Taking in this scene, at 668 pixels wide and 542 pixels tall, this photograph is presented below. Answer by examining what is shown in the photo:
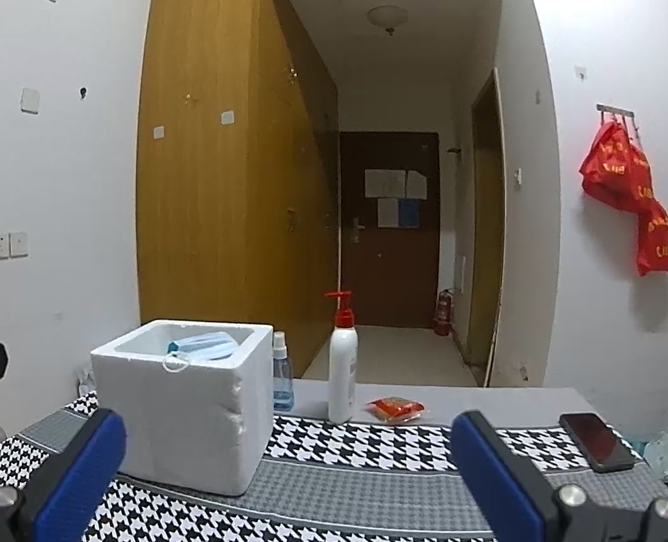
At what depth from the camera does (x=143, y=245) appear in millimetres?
1717

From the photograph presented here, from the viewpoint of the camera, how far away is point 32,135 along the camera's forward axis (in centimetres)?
103.0

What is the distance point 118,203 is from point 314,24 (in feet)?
6.544

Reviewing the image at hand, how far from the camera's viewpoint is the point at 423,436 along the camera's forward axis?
0.525 metres

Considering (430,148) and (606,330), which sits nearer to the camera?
(606,330)

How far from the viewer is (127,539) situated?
0.905 feet

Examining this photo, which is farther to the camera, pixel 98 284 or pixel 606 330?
pixel 98 284

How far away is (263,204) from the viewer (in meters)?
1.818

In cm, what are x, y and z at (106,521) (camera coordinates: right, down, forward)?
(-22.9, 25.9, 29.2)

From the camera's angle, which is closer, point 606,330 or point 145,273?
point 606,330

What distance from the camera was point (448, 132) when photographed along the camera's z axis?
12.515ft

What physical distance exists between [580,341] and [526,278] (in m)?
0.464

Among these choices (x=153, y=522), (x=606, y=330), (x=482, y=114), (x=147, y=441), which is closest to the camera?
(x=153, y=522)

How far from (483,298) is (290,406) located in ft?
8.429

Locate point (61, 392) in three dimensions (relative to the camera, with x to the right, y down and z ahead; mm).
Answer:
(-1048, 460, 1196)

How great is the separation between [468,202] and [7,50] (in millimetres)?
3208

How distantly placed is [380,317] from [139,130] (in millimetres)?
3087

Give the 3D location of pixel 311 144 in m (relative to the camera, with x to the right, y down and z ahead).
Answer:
(-0.150, -0.933, 2.776)

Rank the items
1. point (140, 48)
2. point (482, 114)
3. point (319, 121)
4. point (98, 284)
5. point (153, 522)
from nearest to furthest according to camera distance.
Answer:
1. point (153, 522)
2. point (98, 284)
3. point (140, 48)
4. point (482, 114)
5. point (319, 121)

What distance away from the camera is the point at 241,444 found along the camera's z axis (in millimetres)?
372

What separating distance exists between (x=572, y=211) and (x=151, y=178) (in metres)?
1.820

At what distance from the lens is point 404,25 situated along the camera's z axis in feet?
8.187

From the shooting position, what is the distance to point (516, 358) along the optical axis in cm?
177.9
